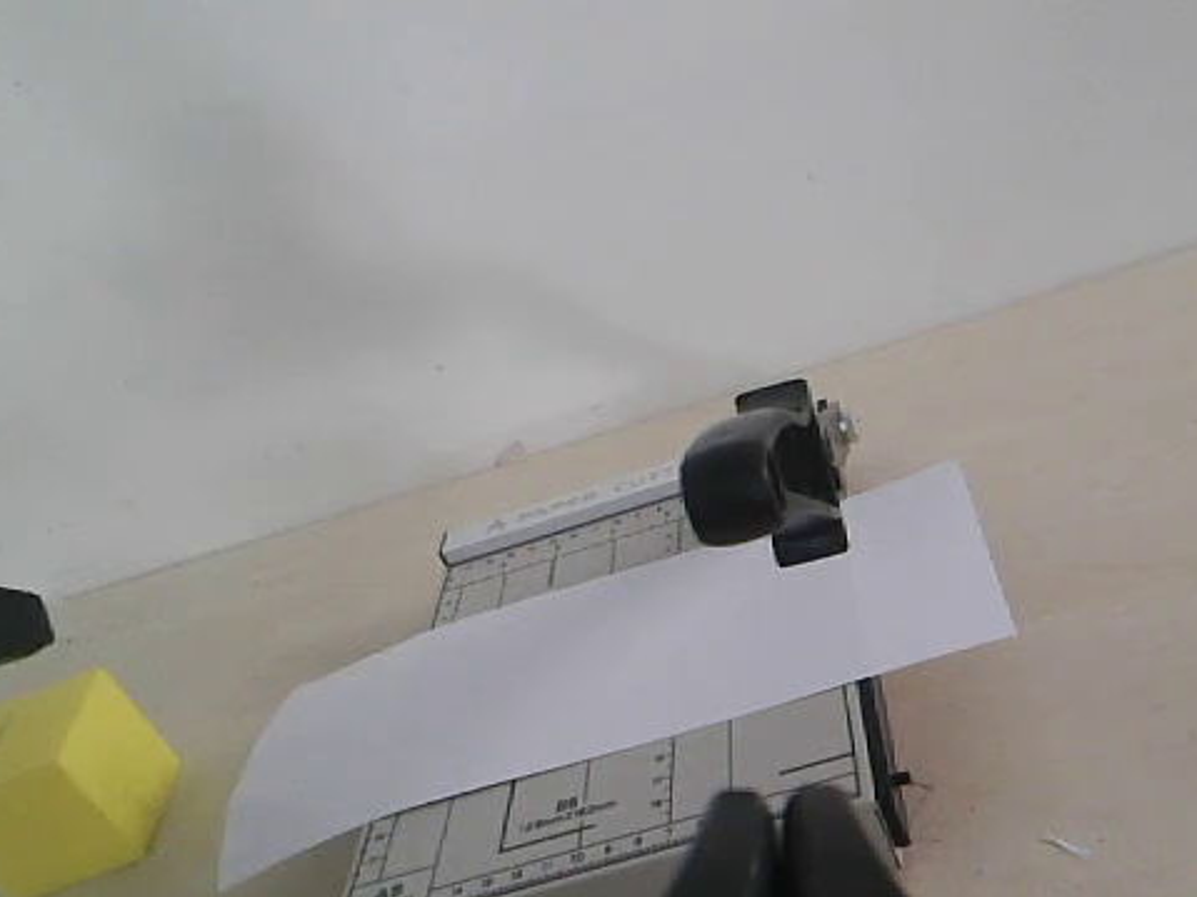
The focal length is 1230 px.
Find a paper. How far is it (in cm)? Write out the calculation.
Location: (700, 638)
Opposite edges: (237, 786), (984, 547)
Span in pixels = sqrt((984 - 237)^2 + (786 - 547)^2) = 784 px
Actual span: about 29.8 cm
Depth = focal length * actual span / span in pixels = 1230 * 29.8 / 784 = 46.8 cm
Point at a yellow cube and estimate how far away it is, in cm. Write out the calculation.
Location: (78, 763)
Opposite edges: (37, 693), (101, 872)
Span in pixels = sqrt((101 - 37)^2 + (872 - 693)^2) = 190 px
Actual span: about 8.0 cm
Depth = focal length * actual span / span in pixels = 1230 * 8.0 / 190 = 51.8 cm
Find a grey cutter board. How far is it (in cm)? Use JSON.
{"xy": [533, 868], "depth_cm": 38.1}
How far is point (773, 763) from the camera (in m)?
0.383
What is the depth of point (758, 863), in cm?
9.9
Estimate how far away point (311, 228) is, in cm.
62.6
